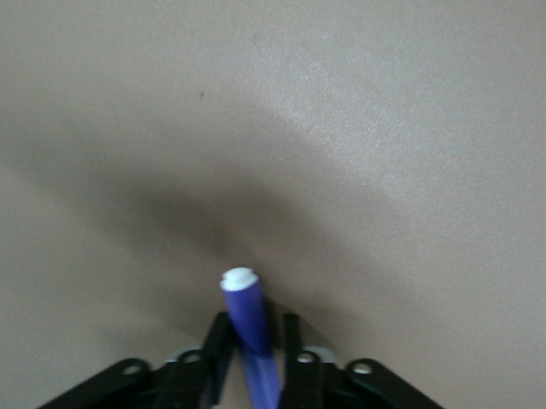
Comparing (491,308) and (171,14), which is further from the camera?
(491,308)

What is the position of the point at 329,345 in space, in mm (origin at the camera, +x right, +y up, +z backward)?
(25, -64, -153)

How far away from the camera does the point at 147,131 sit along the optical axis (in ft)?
0.444

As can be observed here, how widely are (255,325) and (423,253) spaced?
79 mm

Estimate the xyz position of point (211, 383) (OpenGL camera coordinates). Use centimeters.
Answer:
(-2.4, -6.4, -12.0)

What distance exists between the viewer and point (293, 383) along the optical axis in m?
0.098

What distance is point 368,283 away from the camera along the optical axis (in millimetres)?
146

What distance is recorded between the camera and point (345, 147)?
0.443 ft

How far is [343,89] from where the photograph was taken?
0.428 ft

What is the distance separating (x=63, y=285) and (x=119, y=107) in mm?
84

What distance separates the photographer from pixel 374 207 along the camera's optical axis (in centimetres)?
14.0

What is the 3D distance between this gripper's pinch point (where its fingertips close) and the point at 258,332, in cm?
2.4

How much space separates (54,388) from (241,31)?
7.31 inches

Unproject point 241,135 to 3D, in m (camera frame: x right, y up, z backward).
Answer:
(-0.014, 0.030, -0.135)

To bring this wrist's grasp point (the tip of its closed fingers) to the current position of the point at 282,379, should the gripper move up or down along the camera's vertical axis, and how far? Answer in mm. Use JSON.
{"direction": "down", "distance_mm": 18}

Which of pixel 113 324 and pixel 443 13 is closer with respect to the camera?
pixel 443 13

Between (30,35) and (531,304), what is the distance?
0.239 meters

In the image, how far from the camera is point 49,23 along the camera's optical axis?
0.128 meters

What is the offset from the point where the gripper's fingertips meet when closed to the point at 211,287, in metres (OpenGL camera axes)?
(-0.019, 0.027, 0.016)

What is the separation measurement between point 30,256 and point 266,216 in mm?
108

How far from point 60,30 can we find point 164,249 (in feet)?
0.315

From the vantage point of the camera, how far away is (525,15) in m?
0.124

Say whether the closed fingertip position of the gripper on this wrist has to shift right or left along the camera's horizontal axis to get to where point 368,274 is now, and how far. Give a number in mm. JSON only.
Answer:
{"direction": "right", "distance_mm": 51}

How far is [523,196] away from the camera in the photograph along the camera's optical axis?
0.138 meters
